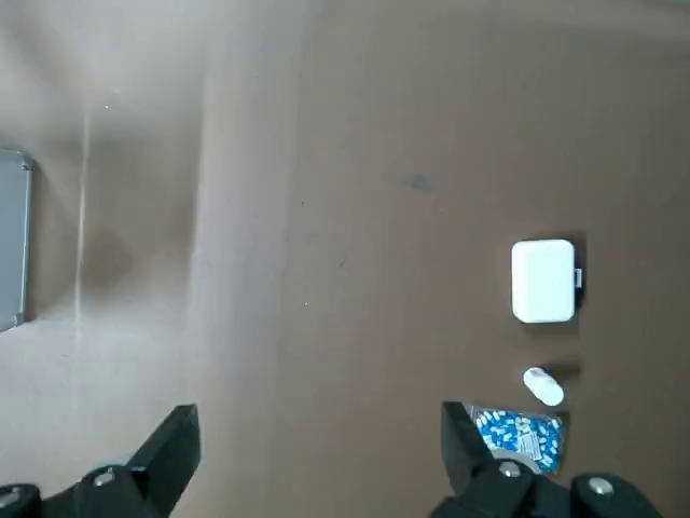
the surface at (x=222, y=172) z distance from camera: 57 cm.
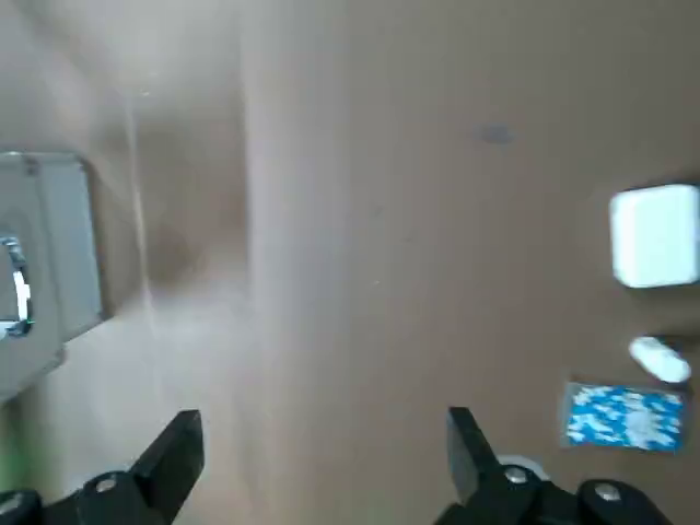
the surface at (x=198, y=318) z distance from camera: 61 cm.
